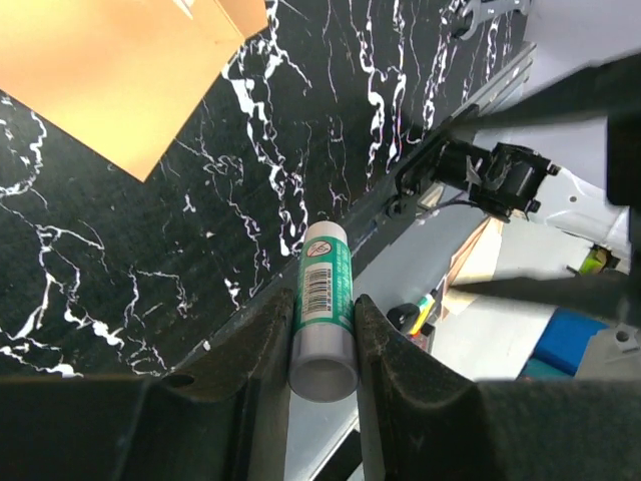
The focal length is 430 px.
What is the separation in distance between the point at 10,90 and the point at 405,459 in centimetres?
22.3

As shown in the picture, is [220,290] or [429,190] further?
[429,190]

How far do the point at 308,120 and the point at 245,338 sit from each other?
288 mm

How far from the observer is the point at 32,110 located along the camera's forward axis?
0.21m

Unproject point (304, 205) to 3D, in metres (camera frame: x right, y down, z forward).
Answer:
(-0.014, -0.032, 0.410)

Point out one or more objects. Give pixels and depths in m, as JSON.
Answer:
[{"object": "green-and-white glue stick", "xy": [324, 263], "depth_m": 0.151}]

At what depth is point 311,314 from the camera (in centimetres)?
12.5

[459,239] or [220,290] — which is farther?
[459,239]

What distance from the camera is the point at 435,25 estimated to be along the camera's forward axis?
44.5 centimetres

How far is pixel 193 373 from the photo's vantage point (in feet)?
0.26

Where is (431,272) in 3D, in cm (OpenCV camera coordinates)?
(21.0, 6.0, 81.5)

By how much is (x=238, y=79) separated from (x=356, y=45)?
127 millimetres

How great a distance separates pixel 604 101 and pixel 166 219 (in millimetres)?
252

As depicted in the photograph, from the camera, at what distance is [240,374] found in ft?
0.26

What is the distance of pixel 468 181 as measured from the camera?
55.9 cm

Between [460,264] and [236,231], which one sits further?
[460,264]

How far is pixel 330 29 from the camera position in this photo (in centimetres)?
33.3

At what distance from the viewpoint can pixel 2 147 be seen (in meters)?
0.20
